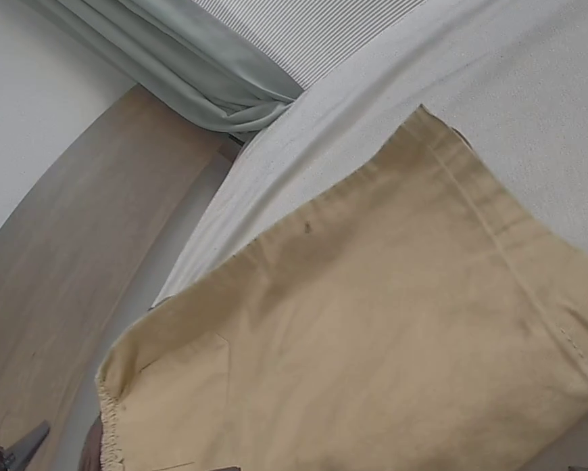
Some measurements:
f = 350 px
Query: Which of the spot at pixel (174, 452) and the spot at pixel (193, 163) is at the greater distance from the camera?
Result: the spot at pixel (193, 163)
Query: Checking: how far is the spot at pixel (484, 187) from my camera right now?
Result: about 17.5cm
Query: distance from camera to the spot at pixel (419, 153)?
Result: about 23.4cm
Query: what depth is the spot at pixel (365, 189) at
Result: about 26.7cm
